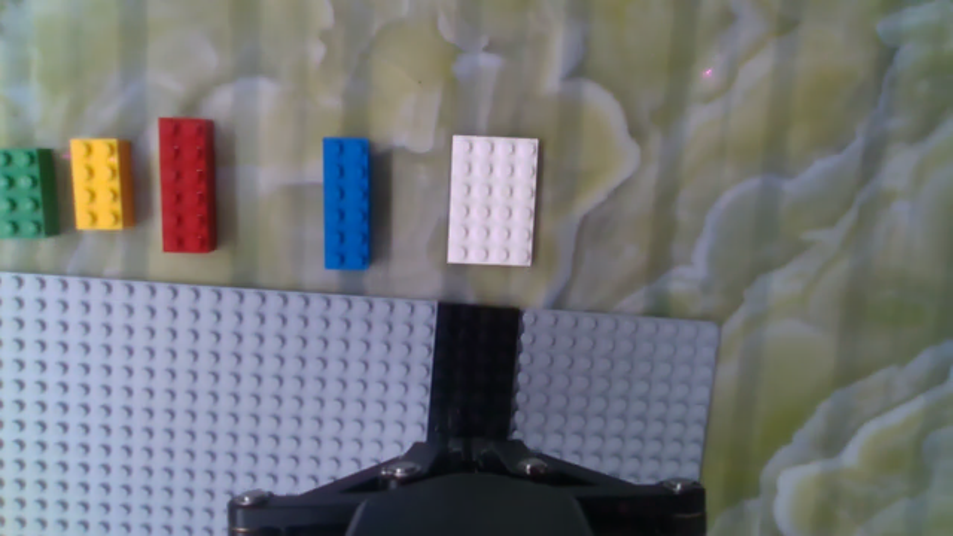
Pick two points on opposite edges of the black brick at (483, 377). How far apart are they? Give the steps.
Actual span ≈ 3.3 cm
Edge pixels: (431, 374), (516, 380)
Span in the image = sqrt((516 - 431)^2 + (380 - 374)^2) = 85 px
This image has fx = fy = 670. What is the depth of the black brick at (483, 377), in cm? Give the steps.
Distance from the camera = focal length * actual span / span in the image = 670 * 3.3 / 85 = 26.0 cm
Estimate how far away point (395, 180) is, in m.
0.254
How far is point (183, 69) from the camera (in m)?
0.243
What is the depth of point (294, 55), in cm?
24.5
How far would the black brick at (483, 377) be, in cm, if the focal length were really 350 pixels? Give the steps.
Distance from the camera = focal length * actual span / span in the image = 350 * 3.3 / 85 = 13.6 cm
